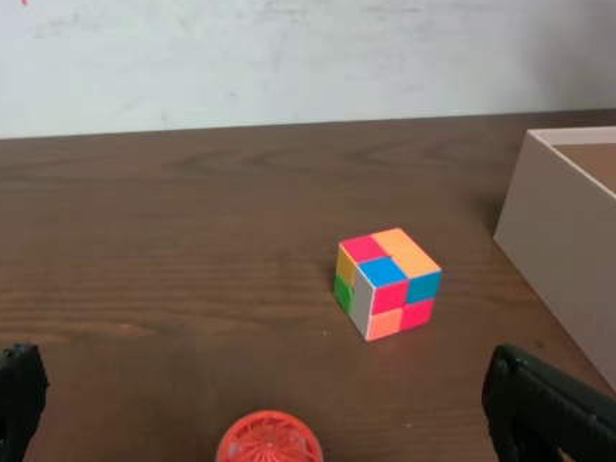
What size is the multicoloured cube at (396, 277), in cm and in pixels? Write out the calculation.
Actual span: about 7.3 cm
Opposite edges: (336, 298), (436, 264)
Span in pixels = sqrt((436 - 336)^2 + (298 - 264)^2) = 106 px
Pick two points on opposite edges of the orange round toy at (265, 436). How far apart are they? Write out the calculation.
Actual span: about 4.6 cm
Opposite edges: (223, 436), (315, 436)
Span in pixels = 315 - 223 = 92 px
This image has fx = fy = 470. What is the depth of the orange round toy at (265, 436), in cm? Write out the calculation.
Distance = focal length * actual span / span in pixels = 470 * 4.6 / 92 = 23.5 cm
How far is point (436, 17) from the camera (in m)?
0.559
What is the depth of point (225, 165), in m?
0.528
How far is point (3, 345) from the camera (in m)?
0.313
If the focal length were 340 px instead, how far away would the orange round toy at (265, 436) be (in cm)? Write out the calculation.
Distance = focal length * actual span / span in pixels = 340 * 4.6 / 92 = 17.0 cm
